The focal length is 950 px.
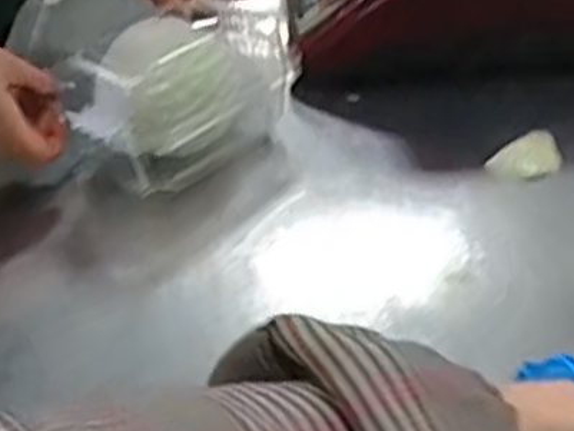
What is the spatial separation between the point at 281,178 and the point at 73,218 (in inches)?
6.31

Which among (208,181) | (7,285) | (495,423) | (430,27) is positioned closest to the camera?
(495,423)

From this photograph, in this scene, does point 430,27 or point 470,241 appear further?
point 430,27

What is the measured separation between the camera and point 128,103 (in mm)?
669

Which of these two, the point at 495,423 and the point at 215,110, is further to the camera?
the point at 215,110

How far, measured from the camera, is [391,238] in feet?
2.22

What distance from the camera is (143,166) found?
703 millimetres

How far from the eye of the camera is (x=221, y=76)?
0.69 meters

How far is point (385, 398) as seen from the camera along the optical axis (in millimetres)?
277

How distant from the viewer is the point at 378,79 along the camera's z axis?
2.617ft

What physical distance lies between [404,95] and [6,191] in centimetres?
33.1

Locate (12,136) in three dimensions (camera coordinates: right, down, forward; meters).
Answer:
(-0.198, -0.057, 0.669)

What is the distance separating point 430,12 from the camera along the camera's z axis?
2.597 feet

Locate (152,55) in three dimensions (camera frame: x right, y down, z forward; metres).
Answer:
(-0.096, -0.114, 0.669)

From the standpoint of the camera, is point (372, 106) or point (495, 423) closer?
point (495, 423)

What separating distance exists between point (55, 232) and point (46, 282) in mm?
48

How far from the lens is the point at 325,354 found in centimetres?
29.5

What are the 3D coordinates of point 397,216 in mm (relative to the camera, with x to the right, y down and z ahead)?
(78, 1, 683)

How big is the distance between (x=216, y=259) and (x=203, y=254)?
0.01 metres

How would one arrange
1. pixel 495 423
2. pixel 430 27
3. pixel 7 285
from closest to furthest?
1. pixel 495 423
2. pixel 7 285
3. pixel 430 27

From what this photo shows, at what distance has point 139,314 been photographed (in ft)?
2.09

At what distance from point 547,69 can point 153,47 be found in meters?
0.32

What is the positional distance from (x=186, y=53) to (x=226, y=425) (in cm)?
45.2
